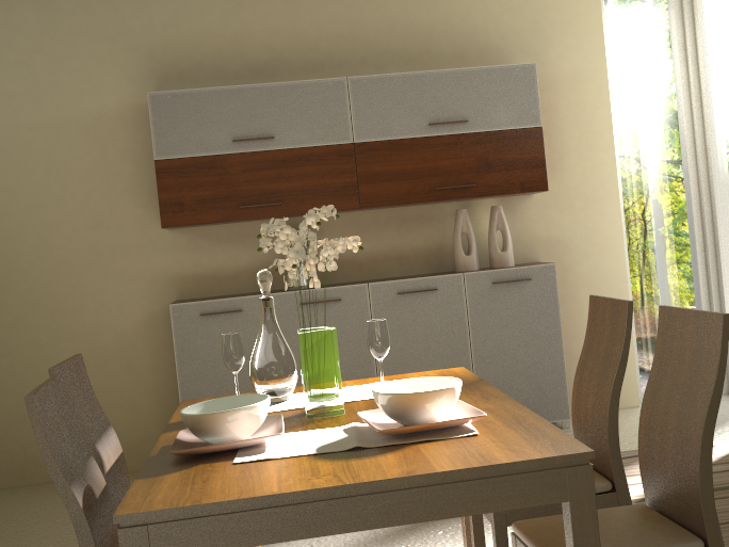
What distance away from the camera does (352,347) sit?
5620mm

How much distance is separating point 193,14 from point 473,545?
12.8ft

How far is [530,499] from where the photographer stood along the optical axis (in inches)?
78.8

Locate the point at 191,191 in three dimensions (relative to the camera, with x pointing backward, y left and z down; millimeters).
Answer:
(-5507, 1001, -476)

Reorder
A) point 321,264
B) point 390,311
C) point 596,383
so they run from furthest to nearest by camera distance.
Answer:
point 390,311, point 596,383, point 321,264

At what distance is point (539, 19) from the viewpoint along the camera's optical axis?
19.7ft

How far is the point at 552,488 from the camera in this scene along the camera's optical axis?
6.58 ft

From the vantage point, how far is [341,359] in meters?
5.62

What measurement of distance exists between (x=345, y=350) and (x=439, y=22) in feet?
7.07

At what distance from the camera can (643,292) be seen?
625 centimetres

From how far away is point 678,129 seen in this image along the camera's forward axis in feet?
20.5

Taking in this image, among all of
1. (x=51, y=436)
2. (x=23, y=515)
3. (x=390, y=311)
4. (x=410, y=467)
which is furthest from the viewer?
(x=390, y=311)

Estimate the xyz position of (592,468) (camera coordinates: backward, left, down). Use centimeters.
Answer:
(-201, -49, 42)

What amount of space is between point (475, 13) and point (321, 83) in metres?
1.18

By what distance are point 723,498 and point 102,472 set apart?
271cm

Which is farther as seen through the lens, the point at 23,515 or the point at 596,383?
the point at 23,515

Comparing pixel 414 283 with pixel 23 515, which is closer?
pixel 23 515

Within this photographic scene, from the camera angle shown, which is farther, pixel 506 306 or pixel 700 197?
pixel 700 197

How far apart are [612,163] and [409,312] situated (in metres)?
1.70

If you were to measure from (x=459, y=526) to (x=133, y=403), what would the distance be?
8.29 feet

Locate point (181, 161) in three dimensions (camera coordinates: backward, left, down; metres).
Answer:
(-5.50, 1.05, -0.65)

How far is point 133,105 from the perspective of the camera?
19.0 feet

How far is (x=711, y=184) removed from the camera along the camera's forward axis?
6.18 m
